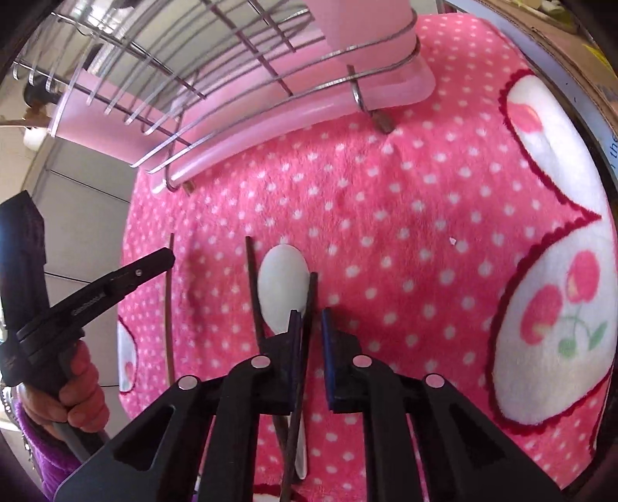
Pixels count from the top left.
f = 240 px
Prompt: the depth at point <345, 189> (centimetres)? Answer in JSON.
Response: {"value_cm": 14.1}

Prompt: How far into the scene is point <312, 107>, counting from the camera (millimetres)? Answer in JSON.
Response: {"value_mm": 123}

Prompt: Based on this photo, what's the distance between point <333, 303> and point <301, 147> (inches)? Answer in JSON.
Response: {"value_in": 4.4}

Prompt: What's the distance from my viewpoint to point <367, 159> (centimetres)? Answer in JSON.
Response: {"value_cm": 13.8}

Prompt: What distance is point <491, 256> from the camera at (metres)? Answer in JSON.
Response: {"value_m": 0.095}

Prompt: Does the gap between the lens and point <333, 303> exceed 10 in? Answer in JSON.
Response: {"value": false}

